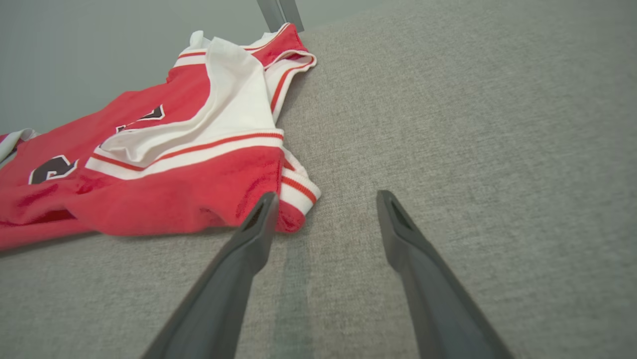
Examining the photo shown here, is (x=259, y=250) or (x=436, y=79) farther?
(x=436, y=79)

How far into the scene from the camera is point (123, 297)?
0.127m

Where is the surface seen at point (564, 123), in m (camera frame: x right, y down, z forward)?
(0.121, -0.027, 0.116)

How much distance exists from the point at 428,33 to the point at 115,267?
0.275 metres

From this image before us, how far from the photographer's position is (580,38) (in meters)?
0.148

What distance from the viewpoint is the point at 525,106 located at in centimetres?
12.8

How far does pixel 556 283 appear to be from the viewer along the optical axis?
8.3 cm

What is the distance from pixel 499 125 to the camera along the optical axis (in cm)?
12.5

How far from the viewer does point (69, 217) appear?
0.160m

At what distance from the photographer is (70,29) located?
20.02 inches

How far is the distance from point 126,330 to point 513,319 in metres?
0.168

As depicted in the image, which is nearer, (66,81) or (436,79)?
(436,79)

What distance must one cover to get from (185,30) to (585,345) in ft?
2.339

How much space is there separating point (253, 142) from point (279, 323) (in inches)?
3.36

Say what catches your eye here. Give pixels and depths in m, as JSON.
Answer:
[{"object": "red hem", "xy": [174, 199], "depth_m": 0.131}]

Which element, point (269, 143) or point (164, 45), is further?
point (164, 45)

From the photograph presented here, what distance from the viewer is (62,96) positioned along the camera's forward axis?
0.627 meters

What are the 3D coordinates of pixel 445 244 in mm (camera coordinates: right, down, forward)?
(52, 27, 100)
